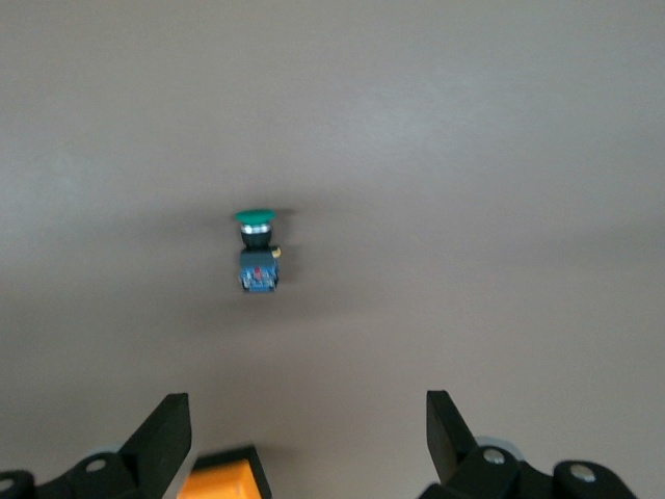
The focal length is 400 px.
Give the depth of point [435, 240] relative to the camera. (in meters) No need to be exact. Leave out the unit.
0.41
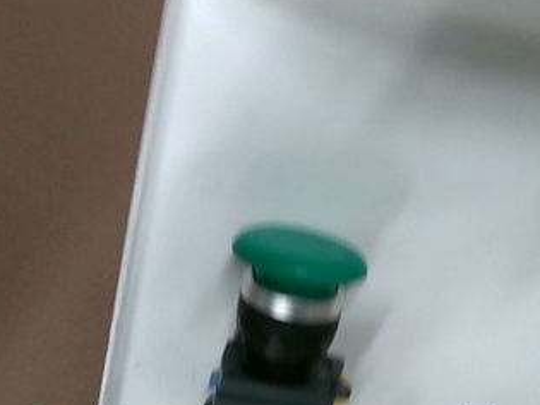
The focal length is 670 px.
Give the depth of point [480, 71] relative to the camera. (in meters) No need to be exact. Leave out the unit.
0.25
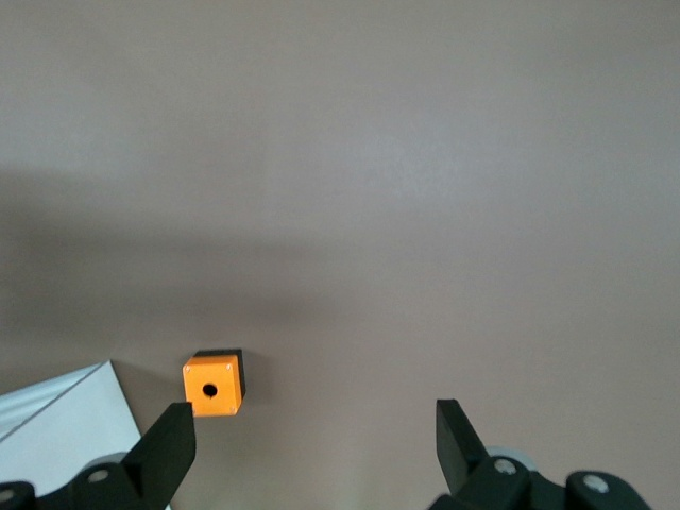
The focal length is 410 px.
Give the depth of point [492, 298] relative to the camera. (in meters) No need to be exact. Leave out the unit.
0.64
